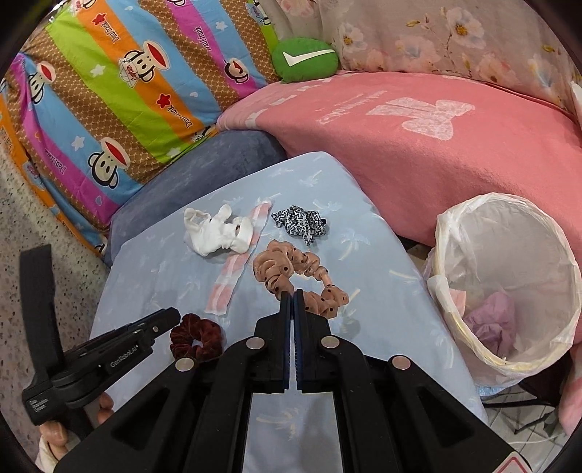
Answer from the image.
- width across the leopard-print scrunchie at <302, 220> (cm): 4.1
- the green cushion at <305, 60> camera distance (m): 0.875
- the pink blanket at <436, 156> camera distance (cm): 29.8
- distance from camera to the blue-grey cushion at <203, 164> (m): 0.731
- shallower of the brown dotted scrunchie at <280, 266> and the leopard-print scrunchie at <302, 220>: brown dotted scrunchie
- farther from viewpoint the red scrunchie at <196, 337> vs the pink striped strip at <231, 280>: pink striped strip
